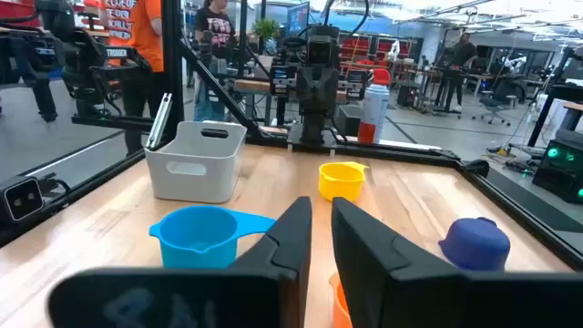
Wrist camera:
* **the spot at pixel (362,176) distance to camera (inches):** 20.2
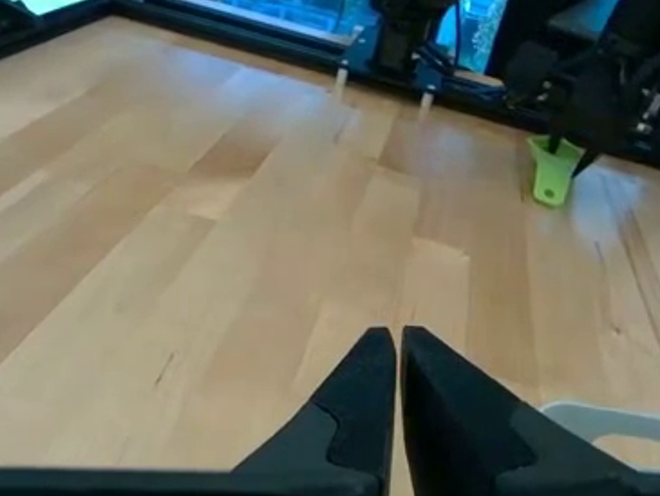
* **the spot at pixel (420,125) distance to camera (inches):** 26.6
